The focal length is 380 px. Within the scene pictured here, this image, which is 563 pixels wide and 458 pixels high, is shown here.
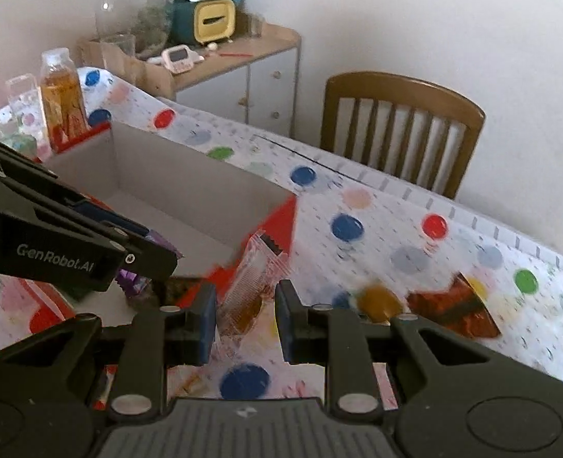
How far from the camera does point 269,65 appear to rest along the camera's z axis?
3.380 ft

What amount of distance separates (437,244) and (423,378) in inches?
17.18

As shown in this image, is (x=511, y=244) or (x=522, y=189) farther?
(x=522, y=189)

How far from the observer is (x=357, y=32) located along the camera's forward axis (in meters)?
1.031

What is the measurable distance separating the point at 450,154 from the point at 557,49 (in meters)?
0.446

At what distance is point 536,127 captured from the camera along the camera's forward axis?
900 millimetres

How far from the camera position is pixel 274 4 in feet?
3.618

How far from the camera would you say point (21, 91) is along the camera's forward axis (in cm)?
46.8

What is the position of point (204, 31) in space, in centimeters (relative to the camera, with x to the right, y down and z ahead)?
(-20.6, -54.7, 95.7)

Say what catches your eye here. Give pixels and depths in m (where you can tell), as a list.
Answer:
- open white box [172,175]: 0.424 m
- clear snack wrapper [254,282]
- purple candy [133,282]
- dotted tablecloth [480,226]: 0.503 m

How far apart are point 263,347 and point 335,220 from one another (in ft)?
0.683

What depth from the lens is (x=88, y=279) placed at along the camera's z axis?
11.4cm

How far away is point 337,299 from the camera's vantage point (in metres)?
0.389

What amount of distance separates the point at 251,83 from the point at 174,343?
0.997m

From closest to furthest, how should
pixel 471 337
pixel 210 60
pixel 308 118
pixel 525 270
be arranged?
pixel 471 337, pixel 525 270, pixel 210 60, pixel 308 118

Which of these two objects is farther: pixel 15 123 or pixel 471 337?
pixel 15 123

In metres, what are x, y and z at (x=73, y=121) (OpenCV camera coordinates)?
(-0.308, -0.157, 0.499)

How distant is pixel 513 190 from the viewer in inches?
40.72
